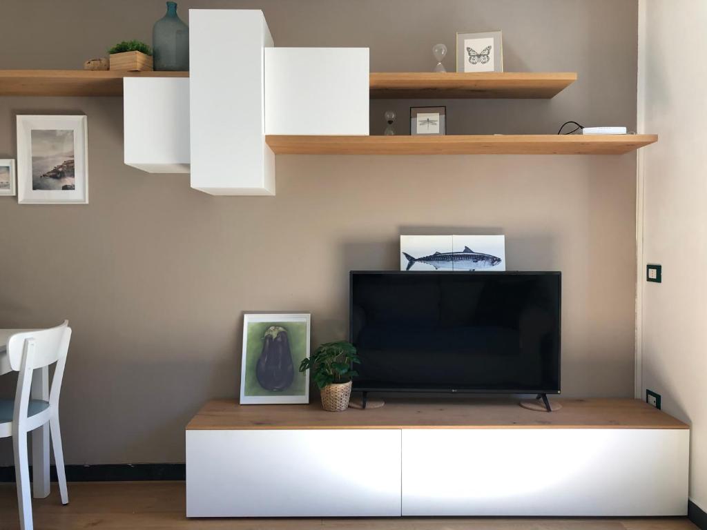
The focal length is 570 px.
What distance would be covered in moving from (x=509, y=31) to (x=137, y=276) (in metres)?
2.20

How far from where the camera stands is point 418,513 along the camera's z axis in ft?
8.04

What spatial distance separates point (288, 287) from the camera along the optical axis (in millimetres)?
2861

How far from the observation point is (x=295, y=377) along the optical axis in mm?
2793

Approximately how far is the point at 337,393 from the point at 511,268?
1064mm

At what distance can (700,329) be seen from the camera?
2.33m

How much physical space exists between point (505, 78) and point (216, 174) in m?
1.31

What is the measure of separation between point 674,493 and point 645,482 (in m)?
0.13

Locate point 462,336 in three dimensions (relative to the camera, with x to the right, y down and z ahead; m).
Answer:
(0.52, 0.34, 2.69)

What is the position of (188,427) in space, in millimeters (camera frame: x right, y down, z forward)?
(-701, 693, 2426)

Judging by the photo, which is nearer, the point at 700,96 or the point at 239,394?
the point at 700,96

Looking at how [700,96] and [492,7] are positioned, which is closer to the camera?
[700,96]

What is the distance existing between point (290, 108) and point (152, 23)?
95 cm

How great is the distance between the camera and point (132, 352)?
2.86m

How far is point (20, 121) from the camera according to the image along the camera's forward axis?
2.78 m

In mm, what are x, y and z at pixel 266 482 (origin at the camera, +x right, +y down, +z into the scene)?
(-375, 932, 2445)

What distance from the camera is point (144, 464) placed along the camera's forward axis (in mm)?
2875

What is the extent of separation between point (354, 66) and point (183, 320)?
1.48 m

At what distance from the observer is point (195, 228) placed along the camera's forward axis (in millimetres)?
2842

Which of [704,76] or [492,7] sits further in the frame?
[492,7]

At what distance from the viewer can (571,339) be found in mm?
2855
